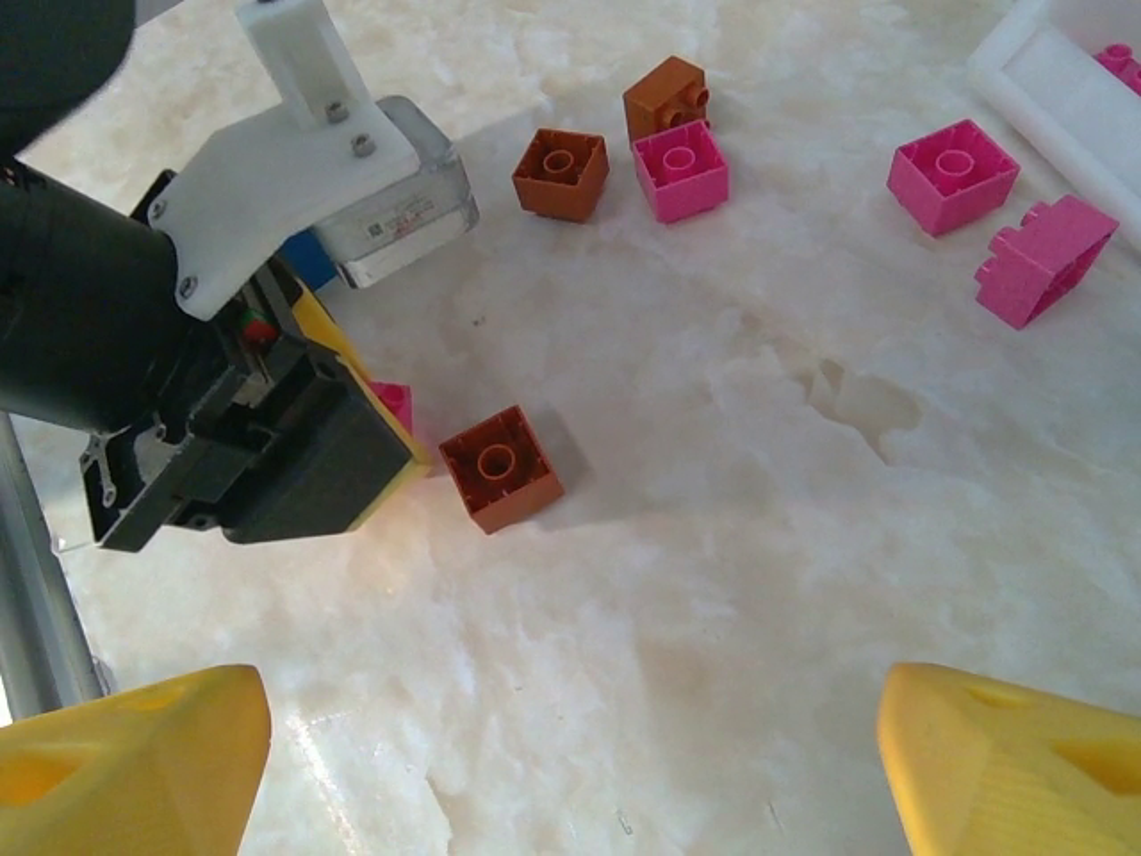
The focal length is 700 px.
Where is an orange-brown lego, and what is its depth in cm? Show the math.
Location: (671, 97)
Edge pixels: (624, 109), (705, 81)
Apparent size = √((705 - 624)² + (109 - 81)²) = 86 px
True size ≈ 3.6 cm
Depth = focal length · true size / apparent size = 700 · 3.6 / 86 = 29.3 cm
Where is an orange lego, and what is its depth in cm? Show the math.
Location: (501, 471)
Edge pixels: (476, 425), (525, 518)
Apparent size = √((525 - 476)² + (518 - 425)²) = 105 px
True size ≈ 3.7 cm
Depth = focal length · true size / apparent size = 700 · 3.7 / 105 = 24.7 cm
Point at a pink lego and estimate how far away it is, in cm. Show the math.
Location: (952, 177)
Edge pixels: (932, 135), (975, 219)
Apparent size = √((975 - 932)² + (219 - 135)²) = 94 px
True size ≈ 3.6 cm
Depth = focal length · true size / apparent size = 700 · 3.6 / 94 = 26.8 cm
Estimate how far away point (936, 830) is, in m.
0.08
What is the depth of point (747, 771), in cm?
20.3
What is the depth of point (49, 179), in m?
0.16
